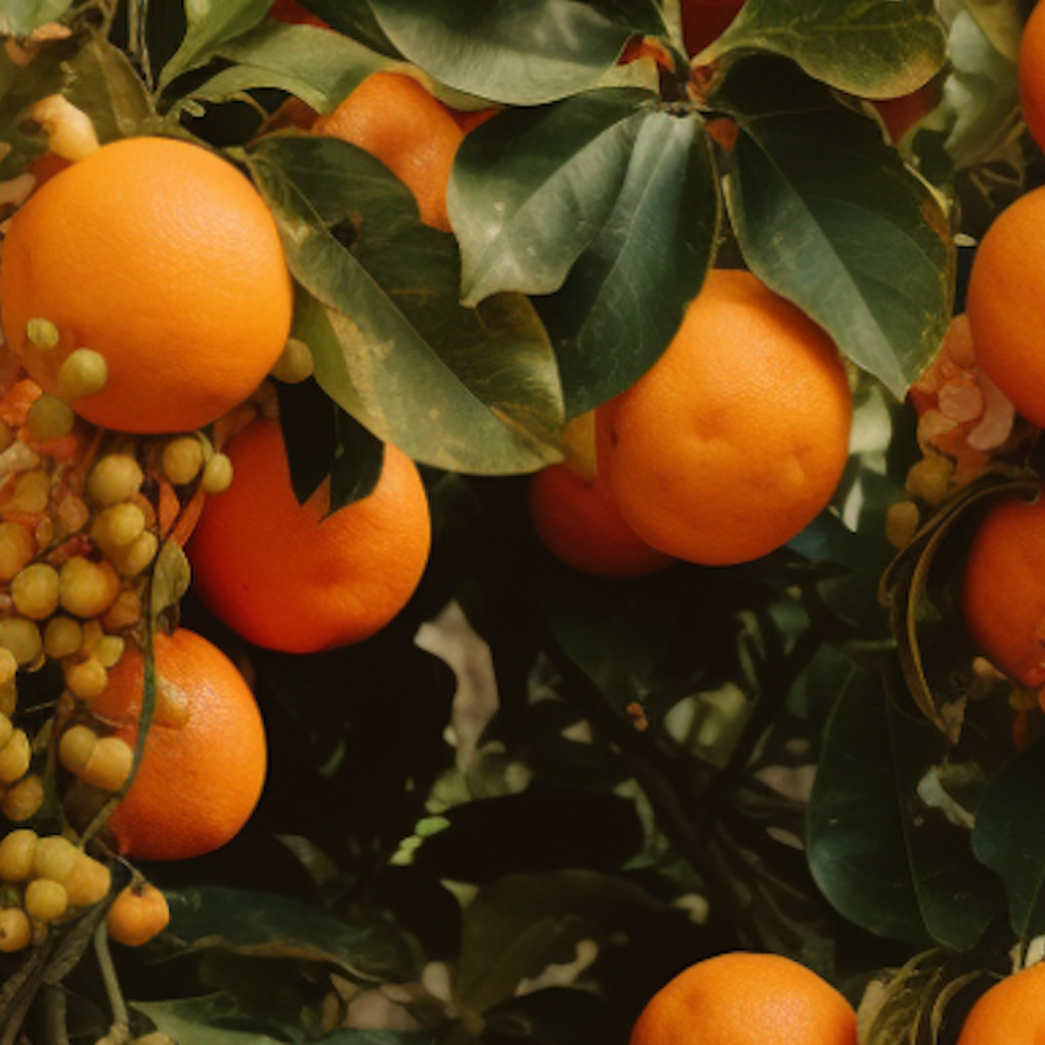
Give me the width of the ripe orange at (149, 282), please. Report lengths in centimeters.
About 6.7 cm
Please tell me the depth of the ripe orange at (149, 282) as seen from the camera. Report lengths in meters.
About 0.820 m
